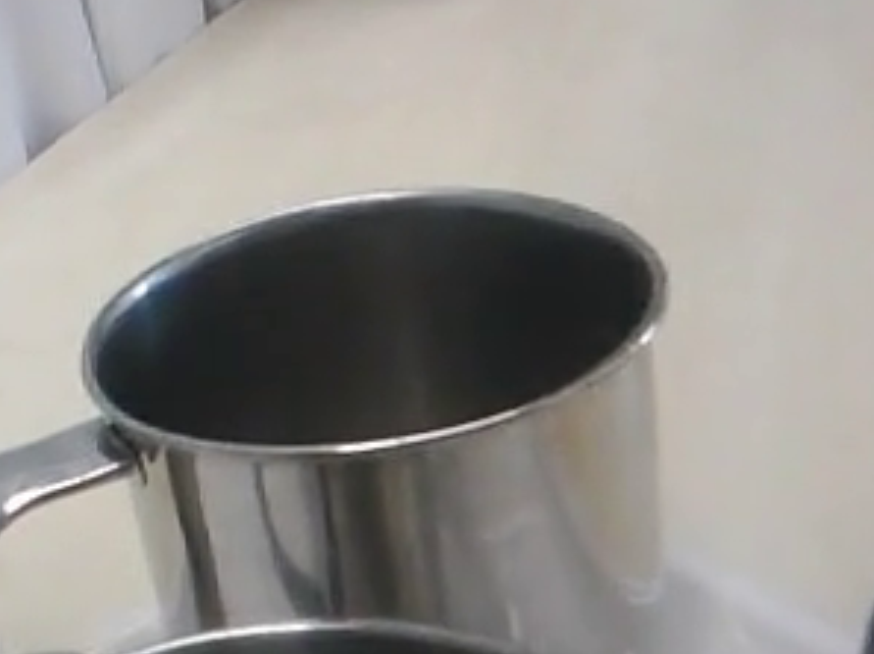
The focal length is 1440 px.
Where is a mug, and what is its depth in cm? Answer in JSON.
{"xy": [375, 408], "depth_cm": 24.9}
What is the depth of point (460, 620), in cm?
19.2
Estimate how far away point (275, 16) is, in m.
0.706
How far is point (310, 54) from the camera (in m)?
0.632
